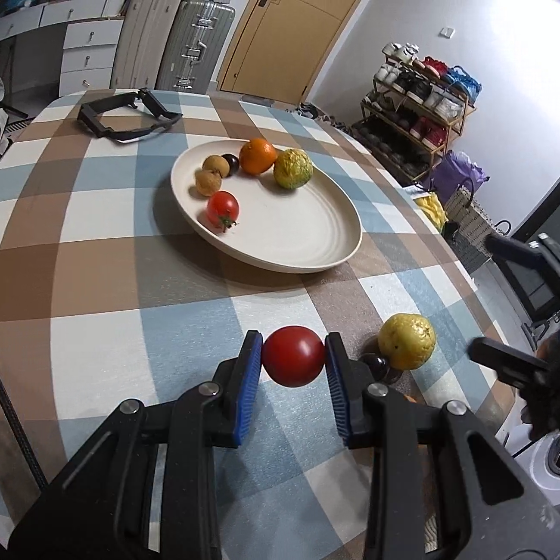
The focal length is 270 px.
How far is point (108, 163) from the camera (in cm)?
21.5
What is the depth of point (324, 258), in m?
0.25
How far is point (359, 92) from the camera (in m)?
1.88
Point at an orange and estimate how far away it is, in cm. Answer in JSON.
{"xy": [258, 154], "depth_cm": 27.0}
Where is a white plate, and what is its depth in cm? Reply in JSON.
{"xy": [308, 228], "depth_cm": 27.2}
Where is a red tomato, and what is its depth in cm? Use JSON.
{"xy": [291, 353], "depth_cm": 11.5}
